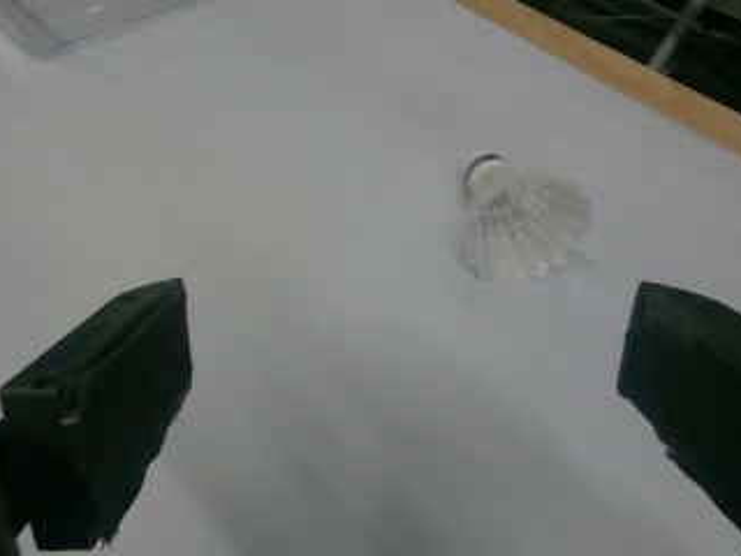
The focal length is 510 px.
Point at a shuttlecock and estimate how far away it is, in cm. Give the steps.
Location: (519, 218)
Edge pixels: (465, 216), (590, 221)
Size in pixels = √((590 − 465)² + (221 − 216)²) = 125 px
Physical size ≈ 6.8 cm
Depth = focal length × physical size / size in pixels = 510 × 6.8 / 125 = 27.7 cm
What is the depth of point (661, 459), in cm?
21.9
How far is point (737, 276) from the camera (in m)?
0.287
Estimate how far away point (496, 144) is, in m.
0.334
